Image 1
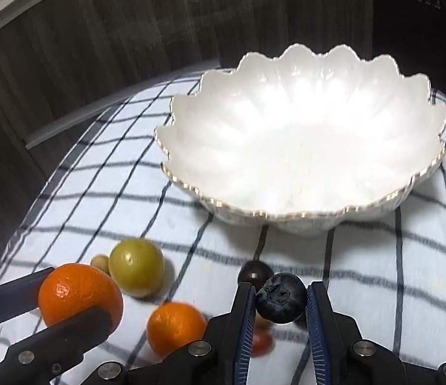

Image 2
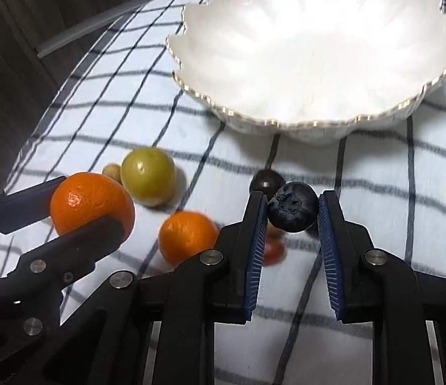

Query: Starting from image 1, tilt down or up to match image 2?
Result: Down
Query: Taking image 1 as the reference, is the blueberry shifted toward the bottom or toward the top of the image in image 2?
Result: Toward the top
